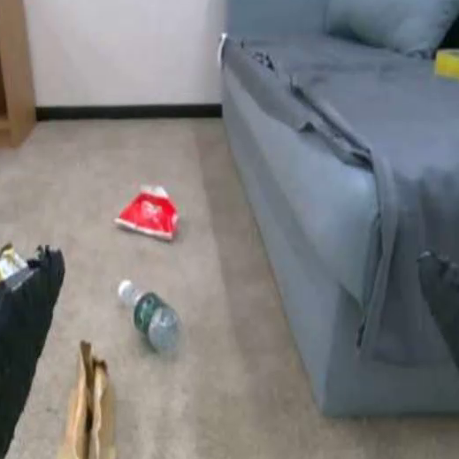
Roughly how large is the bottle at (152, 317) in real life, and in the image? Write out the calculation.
Physical span ≈ 15.7 cm
Opposite edges: (121, 282), (177, 344)
Apparent span = √((177 − 121)² + (344 − 282)²) = 84 px
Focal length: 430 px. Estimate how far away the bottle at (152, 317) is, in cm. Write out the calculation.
Depth = focal length × physical span / apparent span = 430 × 15.7 / 84 = 80.4 cm
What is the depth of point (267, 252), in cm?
97.9
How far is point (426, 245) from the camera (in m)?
0.482
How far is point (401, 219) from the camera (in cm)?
47.1
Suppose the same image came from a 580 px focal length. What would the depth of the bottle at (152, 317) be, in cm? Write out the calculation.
Depth = focal length × physical span / apparent span = 580 × 15.7 / 84 = 108.4 cm
